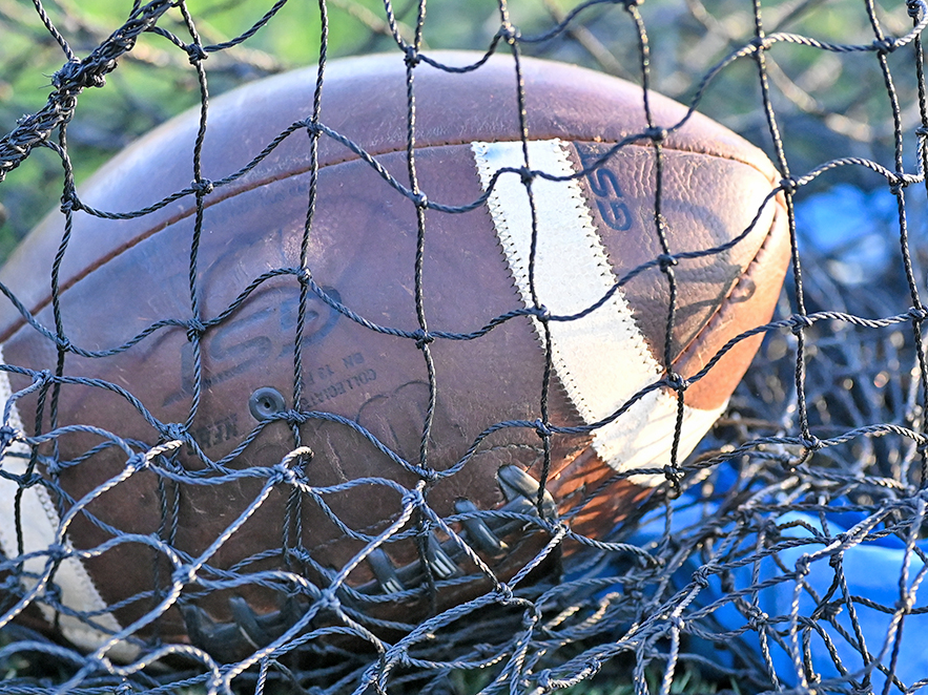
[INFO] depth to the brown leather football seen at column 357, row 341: 41 cm
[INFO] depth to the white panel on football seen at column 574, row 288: 41 cm
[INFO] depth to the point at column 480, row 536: 42 cm
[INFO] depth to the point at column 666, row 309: 42 cm
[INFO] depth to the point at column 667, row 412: 43 cm
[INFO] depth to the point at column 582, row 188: 42 cm
